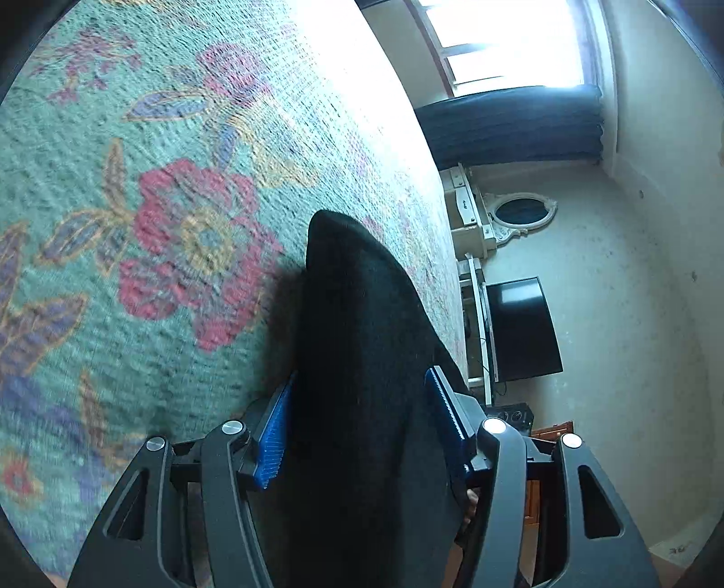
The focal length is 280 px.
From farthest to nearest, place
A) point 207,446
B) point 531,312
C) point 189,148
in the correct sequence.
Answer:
1. point 531,312
2. point 189,148
3. point 207,446

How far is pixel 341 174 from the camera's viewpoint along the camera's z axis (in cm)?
22.6

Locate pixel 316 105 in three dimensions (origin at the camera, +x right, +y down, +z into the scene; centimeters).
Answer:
(-4.0, -17.7, 20.4)

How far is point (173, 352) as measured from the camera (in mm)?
73

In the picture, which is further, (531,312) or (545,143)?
(545,143)

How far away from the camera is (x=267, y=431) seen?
0.255 feet

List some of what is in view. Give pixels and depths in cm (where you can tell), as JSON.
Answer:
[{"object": "curtained window", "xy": [507, 122]}, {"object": "floral bedspread", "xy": [135, 181]}, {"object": "black pants", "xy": [352, 317], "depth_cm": 11.1}, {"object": "dark television", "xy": [521, 330], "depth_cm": 188.4}, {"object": "white dresser", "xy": [466, 217], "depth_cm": 251.6}]

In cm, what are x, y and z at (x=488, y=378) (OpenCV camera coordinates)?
(87.9, 53.4, 172.4)

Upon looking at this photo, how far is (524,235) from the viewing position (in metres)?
2.648

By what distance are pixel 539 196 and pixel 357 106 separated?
342.7cm

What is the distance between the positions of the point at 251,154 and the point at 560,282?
286.0 cm

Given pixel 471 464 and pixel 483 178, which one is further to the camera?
pixel 483 178

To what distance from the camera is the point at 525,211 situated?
277.9 centimetres

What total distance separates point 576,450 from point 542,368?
201.4 centimetres

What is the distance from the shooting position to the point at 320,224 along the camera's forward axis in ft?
0.411

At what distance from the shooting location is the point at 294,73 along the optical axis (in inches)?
6.83

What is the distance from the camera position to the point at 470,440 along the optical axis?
0.073 m

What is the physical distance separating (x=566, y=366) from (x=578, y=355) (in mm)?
153
